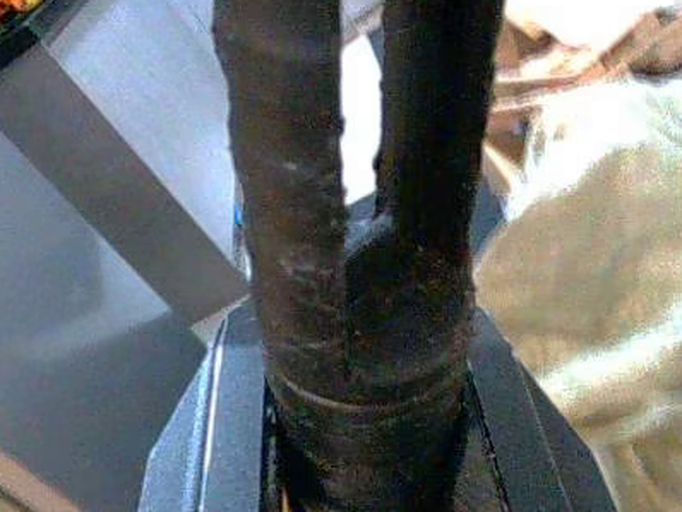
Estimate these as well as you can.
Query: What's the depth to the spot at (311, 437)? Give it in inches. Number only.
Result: 2.8
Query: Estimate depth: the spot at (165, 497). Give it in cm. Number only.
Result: 6.9
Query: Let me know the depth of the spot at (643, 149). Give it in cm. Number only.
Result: 72.3
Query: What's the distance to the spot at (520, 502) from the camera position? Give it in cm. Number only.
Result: 6.8
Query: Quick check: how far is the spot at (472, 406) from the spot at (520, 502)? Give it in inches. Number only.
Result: 0.5
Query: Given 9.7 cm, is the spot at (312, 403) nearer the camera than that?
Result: yes
